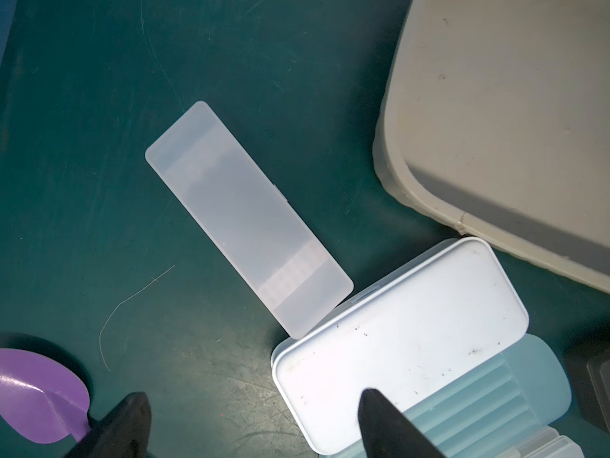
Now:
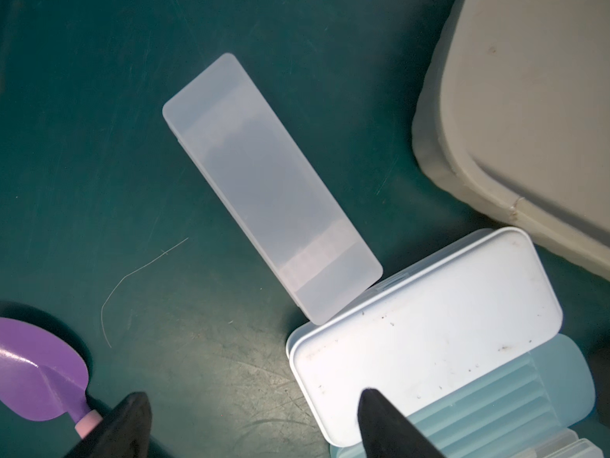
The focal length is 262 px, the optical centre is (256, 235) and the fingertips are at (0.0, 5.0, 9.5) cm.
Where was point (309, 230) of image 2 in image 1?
[283, 251]
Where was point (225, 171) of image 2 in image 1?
[203, 204]
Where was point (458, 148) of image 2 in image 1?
[404, 172]
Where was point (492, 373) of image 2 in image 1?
[467, 376]
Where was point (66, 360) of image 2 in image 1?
[69, 384]
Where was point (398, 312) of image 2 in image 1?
[371, 322]
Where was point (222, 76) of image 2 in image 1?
[196, 121]
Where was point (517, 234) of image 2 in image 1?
[477, 243]
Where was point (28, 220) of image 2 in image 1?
[31, 258]
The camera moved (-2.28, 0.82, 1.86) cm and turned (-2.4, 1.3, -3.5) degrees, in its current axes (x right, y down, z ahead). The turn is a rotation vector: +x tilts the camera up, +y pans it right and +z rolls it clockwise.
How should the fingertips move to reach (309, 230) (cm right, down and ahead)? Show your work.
In image 1: (283, 251)
Lens distortion: small
Corrected for the turn = (283, 251) rotated by (2.4, -1.3, 3.5) degrees = (276, 241)
Shift in x = 276 − 309 = -33 px
Pixels from centre = 276 − 256 = 20 px
Depth = (focal length × move right − pixels from centre × move ahead) / shift = (262 × (-2.28) − 20 × 1.86) / (-33) = (-597.36 − 37.2) / (-33) = -634.56 / (-33) = 19.2 cm
Right of the camera = (x − centre x) × depth / focal length = (309 − 256) × 19.2 / 262 = 3.9 cm
Down from the camera = (y − centre y) × depth / focal length = (230 − 235) × 19.2 / 262 = -0.4 cm
From the fingertips = (right, down, depth) − fingertips = (3.9, -0.4, 19.2) − (0.0, 5.0, 9.5) = (3.9, -5.4, 9.7) cm
If I closed now, would that point be between the fingertips? no
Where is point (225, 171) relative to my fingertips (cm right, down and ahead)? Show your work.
In image 1: (203, 204)
Lens distortion: small
Corrected for the turn = (203, 204) rotated by (2.4, -1.3, 3.5) degrees = (199, 189)
Shift in x = 199 − 225 = -26 px
Pixels from centre = 199 − 256 = -57 px
Depth = (focal length × move right − pixels from centre × move ahead) / shift = (262 × (-2.28) − (-57) × 1.86) / (-26) = (-597.36 − (-106.02)) / (-26) = -491.34 / (-26) = 18.9 cm
Right of the camera ≈ -2.3 cm
Down from the camera ≈ -4.3 cm
From the fingertips = (right, down, depth) − fingertips = (-2.3, -4.3, 18.9) − (0.0, 5.0, 9.5) = (-2.3, -9.3, 9.4) cm
If I closed now, would that point be between the fingertips? no
